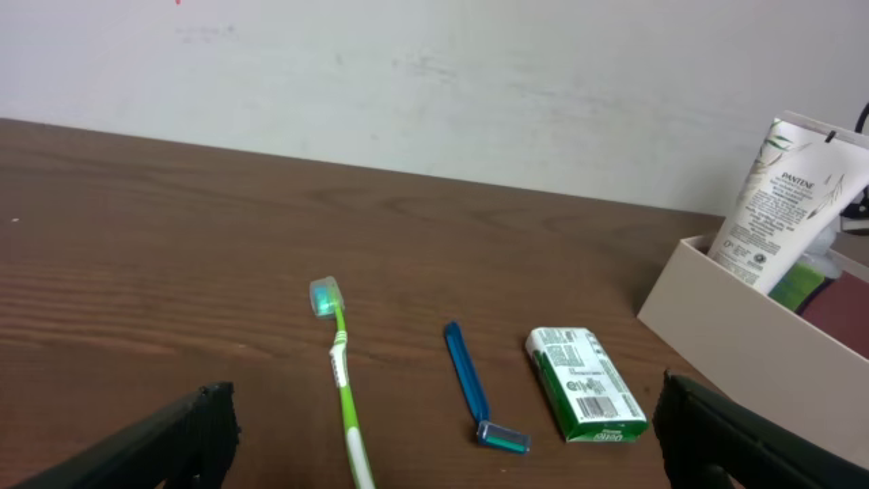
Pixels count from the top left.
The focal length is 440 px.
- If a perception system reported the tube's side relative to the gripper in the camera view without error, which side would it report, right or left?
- Right.
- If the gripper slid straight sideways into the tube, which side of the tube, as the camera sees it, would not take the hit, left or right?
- Right.
